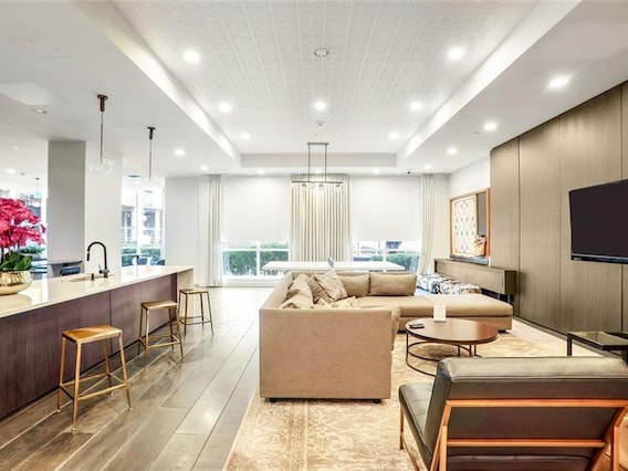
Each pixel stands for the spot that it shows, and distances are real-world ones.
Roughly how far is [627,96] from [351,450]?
4.27 meters

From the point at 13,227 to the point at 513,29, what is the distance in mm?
4358

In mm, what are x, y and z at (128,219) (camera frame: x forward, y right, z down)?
(10857, -5679, -492)

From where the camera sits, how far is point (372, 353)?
274cm

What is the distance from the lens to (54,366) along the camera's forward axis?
2.97 meters

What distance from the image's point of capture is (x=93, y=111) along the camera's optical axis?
14.0 ft

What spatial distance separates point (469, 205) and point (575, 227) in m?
3.74

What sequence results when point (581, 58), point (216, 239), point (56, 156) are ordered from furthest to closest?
point (216, 239)
point (56, 156)
point (581, 58)

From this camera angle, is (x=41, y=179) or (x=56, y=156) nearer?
(x=56, y=156)

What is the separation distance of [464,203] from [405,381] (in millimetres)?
5871

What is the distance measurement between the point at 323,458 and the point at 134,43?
354 centimetres

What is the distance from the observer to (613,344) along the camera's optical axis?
9.09 ft

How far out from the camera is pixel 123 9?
280 centimetres

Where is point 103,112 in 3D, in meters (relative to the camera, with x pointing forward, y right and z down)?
(4.18, -2.49, -1.45)

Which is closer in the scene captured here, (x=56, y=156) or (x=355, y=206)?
(x=56, y=156)

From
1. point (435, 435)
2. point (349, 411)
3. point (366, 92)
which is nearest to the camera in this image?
point (435, 435)

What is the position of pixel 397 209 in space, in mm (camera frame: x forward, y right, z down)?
(9091, 2116, -661)

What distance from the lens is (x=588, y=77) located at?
3.58m

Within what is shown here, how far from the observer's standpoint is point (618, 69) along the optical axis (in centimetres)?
338

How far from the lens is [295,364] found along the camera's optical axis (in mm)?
2758

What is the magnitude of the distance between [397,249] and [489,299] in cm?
427

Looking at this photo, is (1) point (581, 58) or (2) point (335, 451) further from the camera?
(1) point (581, 58)

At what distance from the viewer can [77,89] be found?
142 inches
